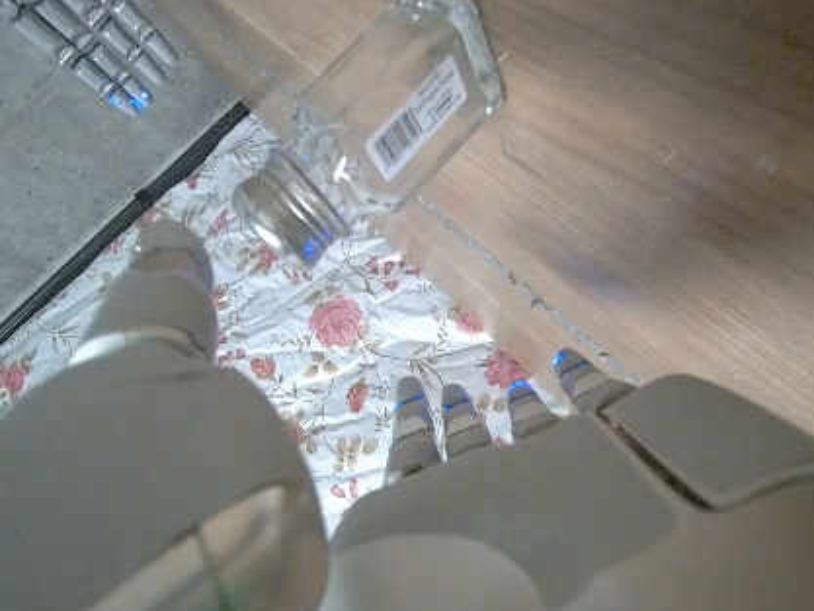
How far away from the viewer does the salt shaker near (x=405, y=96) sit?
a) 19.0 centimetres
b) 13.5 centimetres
b)
